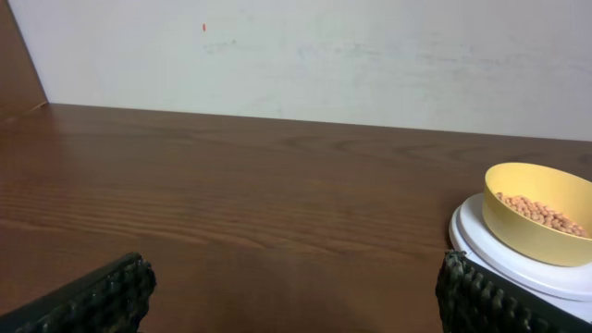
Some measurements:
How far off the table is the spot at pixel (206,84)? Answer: Approximately 59 millimetres
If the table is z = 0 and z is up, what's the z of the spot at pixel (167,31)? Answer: Approximately 151 millimetres
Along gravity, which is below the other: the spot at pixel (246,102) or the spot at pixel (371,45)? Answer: The spot at pixel (246,102)
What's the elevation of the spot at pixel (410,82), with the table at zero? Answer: Approximately 91 millimetres
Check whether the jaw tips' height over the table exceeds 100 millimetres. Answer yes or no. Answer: Yes
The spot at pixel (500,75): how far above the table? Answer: Approximately 115 millimetres
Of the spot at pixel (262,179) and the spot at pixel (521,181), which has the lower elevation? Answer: The spot at pixel (262,179)
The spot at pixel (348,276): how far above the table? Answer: Approximately 0 millimetres
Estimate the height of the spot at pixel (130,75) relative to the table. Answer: Approximately 68 millimetres
